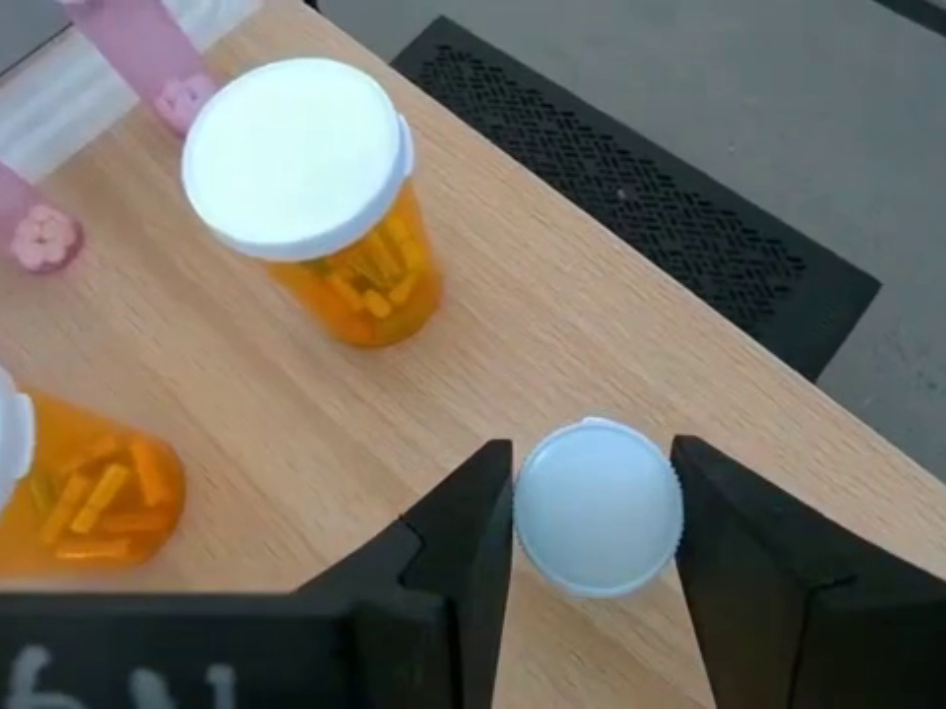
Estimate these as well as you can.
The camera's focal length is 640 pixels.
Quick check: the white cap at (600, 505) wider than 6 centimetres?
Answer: no
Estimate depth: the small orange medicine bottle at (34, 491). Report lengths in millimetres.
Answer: 122 millimetres
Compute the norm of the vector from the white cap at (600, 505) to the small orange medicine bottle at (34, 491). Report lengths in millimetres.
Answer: 110 millimetres
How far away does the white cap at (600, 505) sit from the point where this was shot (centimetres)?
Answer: 9 centimetres
